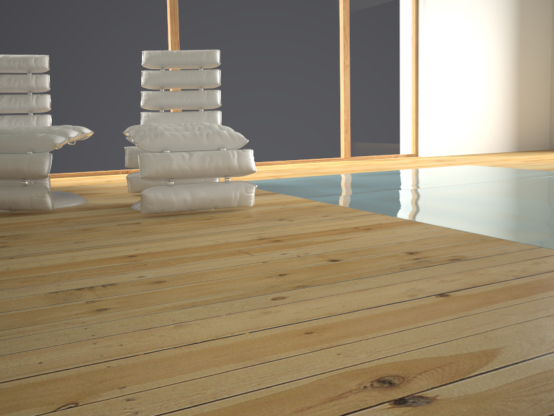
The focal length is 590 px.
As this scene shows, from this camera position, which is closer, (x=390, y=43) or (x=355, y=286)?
(x=355, y=286)

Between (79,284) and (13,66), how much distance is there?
3.23 m

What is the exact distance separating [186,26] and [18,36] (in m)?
1.43

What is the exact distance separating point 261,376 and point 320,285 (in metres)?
0.57

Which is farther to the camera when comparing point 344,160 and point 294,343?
point 344,160

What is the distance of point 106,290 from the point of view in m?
1.57

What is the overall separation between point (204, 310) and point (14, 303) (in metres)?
0.49

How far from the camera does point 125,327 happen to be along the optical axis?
1288 mm

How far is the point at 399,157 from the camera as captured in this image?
659 centimetres

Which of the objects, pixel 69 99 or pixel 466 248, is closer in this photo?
pixel 466 248

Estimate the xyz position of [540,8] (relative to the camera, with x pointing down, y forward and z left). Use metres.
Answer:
(-2.48, 7.24, -3.28)

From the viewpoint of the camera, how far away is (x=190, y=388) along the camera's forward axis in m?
0.99

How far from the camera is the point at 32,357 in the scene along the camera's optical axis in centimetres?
113

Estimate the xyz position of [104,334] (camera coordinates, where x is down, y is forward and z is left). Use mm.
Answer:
(264, 1246, 362)

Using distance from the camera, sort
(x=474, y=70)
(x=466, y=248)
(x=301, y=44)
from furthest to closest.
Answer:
(x=474, y=70)
(x=301, y=44)
(x=466, y=248)

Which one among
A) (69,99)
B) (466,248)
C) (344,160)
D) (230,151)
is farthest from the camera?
(344,160)

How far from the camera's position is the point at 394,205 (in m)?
2.98

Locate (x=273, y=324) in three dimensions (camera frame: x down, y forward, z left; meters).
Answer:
(0.25, 1.29, 0.01)

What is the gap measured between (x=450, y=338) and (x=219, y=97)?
10.7ft

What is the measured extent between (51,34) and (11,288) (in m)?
3.70

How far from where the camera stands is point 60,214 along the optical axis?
290 centimetres

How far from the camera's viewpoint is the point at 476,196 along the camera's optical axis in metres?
3.27

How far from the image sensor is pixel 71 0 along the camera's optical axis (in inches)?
187
